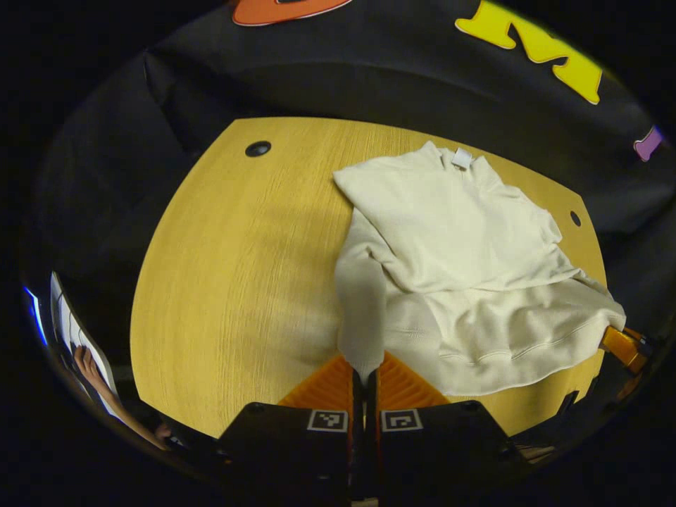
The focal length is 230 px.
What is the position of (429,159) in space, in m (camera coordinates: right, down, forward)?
(0.106, -0.129, 0.231)

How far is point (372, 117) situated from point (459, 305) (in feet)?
0.919

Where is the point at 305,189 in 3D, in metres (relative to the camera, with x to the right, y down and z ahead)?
(-0.039, -0.083, 0.247)

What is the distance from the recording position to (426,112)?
0.706 feet

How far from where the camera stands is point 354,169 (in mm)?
227

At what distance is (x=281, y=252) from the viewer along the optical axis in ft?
0.735

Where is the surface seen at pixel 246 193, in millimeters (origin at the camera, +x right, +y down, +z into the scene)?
(-113, -82, 251)

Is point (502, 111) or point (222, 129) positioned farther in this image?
point (222, 129)

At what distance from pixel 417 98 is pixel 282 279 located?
0.928 feet

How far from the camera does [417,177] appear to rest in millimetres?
223

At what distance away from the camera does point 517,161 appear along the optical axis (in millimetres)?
230

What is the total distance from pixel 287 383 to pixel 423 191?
26.1 centimetres

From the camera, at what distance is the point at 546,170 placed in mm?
214

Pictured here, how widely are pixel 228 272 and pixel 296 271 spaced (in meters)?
0.078

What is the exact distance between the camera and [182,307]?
0.210 m

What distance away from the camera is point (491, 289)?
186mm

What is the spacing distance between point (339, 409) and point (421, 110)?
329mm

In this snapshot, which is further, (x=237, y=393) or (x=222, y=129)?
(x=222, y=129)

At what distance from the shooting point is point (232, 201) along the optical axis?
0.250m

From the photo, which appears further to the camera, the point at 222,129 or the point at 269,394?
the point at 222,129

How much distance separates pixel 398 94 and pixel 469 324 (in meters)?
0.304
